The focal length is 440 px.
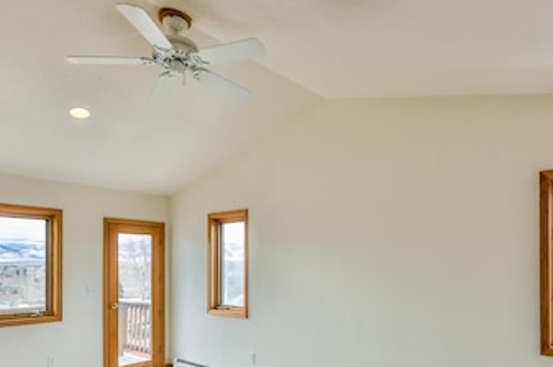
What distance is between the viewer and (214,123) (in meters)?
4.53

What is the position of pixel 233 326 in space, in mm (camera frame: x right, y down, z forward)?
(-506, 1738, 5123)

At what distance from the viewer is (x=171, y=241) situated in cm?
621

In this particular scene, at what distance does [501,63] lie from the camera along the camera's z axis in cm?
265

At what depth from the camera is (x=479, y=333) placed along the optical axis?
3.20m

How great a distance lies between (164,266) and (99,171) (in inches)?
65.8

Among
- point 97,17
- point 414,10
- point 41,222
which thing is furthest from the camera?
point 41,222

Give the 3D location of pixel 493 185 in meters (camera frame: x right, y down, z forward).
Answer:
(1.67, 0.03, 3.31)

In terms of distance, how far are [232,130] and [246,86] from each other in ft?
2.87

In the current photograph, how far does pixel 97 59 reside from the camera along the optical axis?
2.62 metres

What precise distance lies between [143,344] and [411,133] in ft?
14.9

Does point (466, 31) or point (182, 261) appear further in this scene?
point (182, 261)

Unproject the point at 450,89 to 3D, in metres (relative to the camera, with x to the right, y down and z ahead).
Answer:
(1.31, -0.69, 3.36)

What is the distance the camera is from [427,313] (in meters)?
3.50

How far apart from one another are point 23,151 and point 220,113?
1939 mm

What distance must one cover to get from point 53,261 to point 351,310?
3.50 meters

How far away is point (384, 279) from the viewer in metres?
3.82

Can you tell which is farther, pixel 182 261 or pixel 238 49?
pixel 182 261

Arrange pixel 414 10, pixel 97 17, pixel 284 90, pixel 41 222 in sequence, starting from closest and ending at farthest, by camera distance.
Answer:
pixel 414 10
pixel 97 17
pixel 284 90
pixel 41 222

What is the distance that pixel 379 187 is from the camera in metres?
3.98

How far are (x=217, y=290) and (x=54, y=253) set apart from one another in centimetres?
193

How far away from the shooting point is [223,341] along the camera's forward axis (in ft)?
17.1

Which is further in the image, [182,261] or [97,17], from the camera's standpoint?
[182,261]
